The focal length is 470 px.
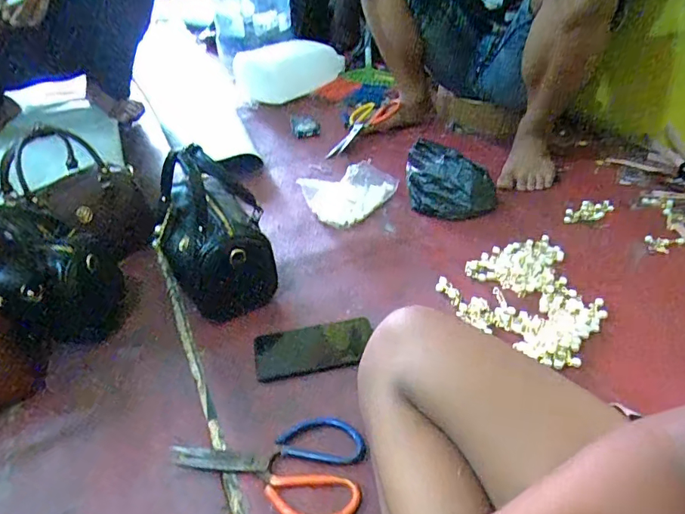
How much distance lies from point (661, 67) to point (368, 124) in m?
0.659

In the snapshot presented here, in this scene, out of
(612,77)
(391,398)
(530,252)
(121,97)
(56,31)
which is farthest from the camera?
(121,97)

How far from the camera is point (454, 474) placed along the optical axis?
40.7 cm

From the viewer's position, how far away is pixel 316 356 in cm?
65.6

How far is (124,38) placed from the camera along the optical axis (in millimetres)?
1307

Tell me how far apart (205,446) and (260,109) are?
42.82 inches

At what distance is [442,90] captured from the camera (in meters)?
1.224

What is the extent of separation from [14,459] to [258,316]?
340 mm

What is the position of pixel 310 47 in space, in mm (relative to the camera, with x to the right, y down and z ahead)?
(-89, -592, 1340)

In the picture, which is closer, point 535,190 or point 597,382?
point 597,382

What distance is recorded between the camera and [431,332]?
50.2 centimetres

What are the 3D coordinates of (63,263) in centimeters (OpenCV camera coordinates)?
(-38.5, 0.9, 65.5)

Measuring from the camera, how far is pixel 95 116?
4.712 ft

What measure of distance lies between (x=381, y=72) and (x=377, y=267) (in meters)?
1.027

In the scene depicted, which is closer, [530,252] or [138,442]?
[138,442]

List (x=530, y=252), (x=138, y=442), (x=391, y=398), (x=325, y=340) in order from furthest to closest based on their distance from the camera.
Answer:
(x=530, y=252)
(x=325, y=340)
(x=138, y=442)
(x=391, y=398)

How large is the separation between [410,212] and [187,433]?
582mm

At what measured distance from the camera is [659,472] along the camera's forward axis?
33.8cm

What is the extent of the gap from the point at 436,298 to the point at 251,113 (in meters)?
0.915

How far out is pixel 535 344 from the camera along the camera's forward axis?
26.09 inches

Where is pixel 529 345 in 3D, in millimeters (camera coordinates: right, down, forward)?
(260, 124, 662)

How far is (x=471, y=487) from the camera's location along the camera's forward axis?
1.329 feet

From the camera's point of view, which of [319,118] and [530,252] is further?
[319,118]
